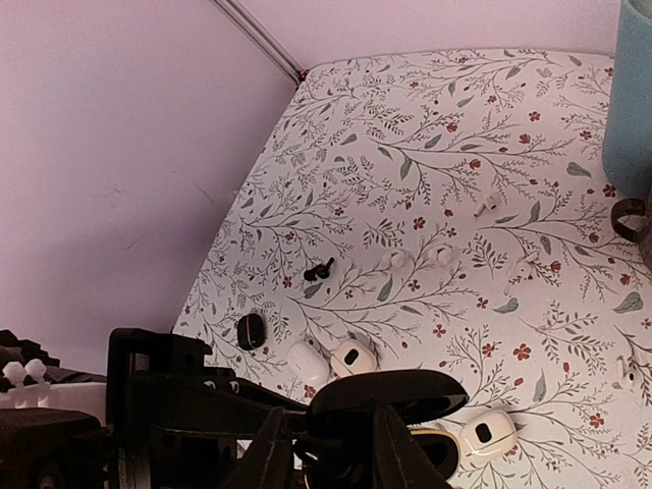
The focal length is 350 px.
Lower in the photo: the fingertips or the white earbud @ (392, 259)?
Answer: the fingertips
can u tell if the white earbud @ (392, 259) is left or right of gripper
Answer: right
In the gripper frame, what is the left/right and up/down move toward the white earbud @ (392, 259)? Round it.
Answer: right: 8 cm / down: 11 cm
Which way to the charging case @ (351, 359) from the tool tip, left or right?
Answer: right
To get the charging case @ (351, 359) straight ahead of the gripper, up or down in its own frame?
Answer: down
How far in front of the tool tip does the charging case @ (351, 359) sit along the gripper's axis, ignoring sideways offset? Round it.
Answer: 22 cm
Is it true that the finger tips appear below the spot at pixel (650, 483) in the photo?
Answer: no
